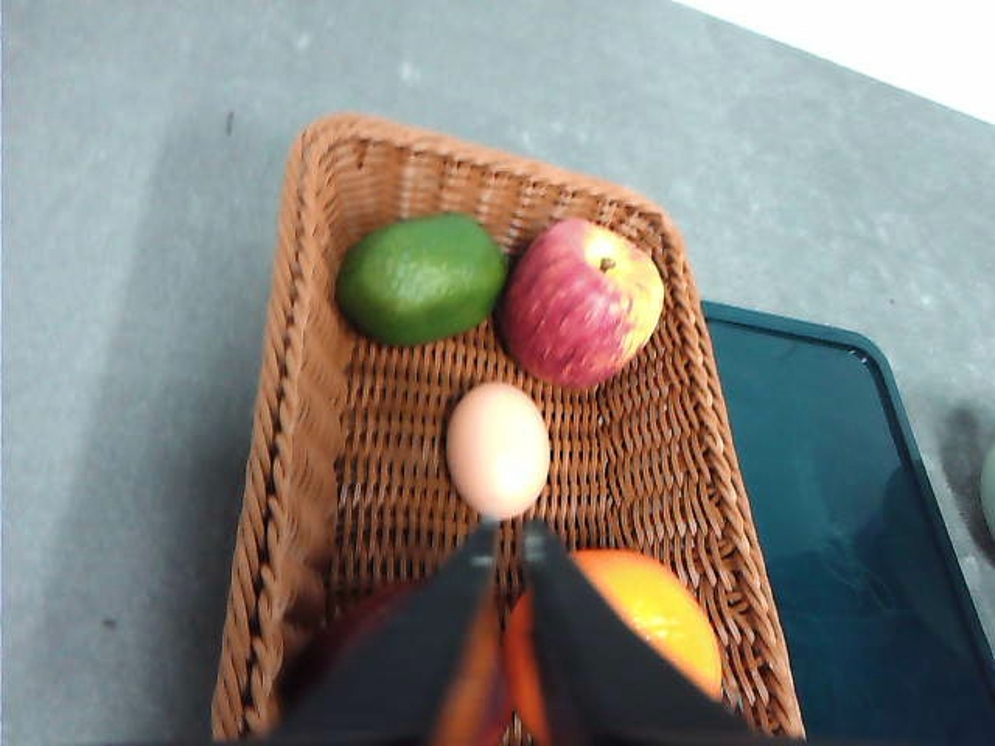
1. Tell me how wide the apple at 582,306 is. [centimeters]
6.7 cm.
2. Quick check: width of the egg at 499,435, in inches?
1.7 in.
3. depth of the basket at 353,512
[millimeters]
283 mm.
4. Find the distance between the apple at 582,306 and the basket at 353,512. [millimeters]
126 mm.
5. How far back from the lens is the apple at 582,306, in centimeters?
29.8 cm.
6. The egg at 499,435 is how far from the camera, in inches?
11.2 in.
